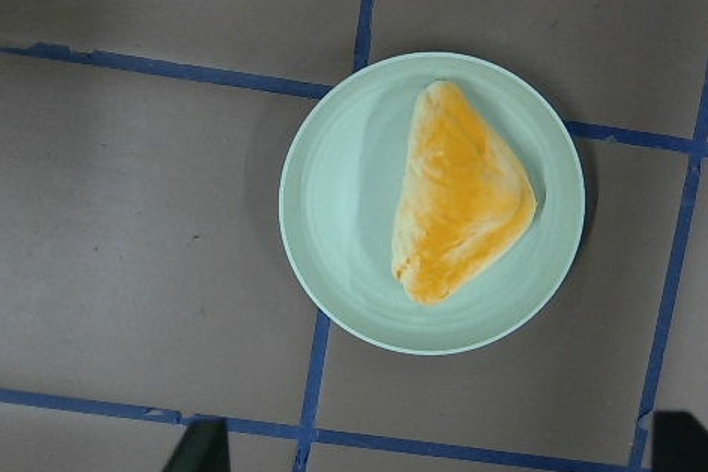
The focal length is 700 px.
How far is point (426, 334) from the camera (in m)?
0.477
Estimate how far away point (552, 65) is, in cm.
47.1
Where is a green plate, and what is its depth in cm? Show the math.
Position in the image: (342, 174)
Endpoints: (279, 203), (582, 203)
Apparent size = 582 − 279 = 303 px
Real size ≈ 20.1 cm
Depth = focal length × real size / apparent size = 700 × 20.1 / 303 = 46.4 cm
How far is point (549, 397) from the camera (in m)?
0.496
